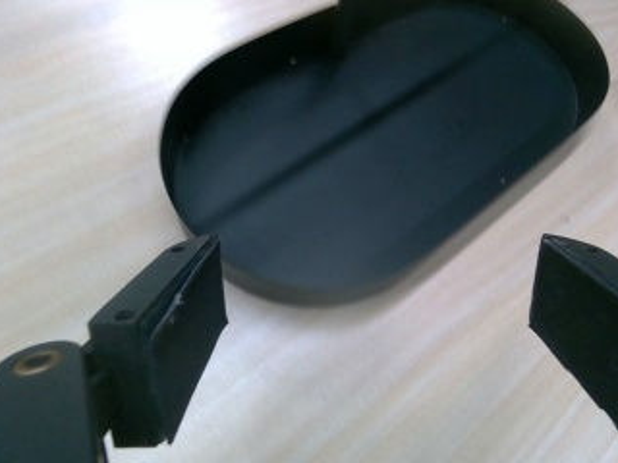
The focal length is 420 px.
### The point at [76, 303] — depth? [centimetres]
Around 19.5cm.

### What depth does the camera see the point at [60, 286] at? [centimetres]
It's about 19.8cm away.

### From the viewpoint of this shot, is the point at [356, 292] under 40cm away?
yes

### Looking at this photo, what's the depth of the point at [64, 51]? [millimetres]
I'd say 254mm.

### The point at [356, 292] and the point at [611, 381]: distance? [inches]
It comes to 5.1in.

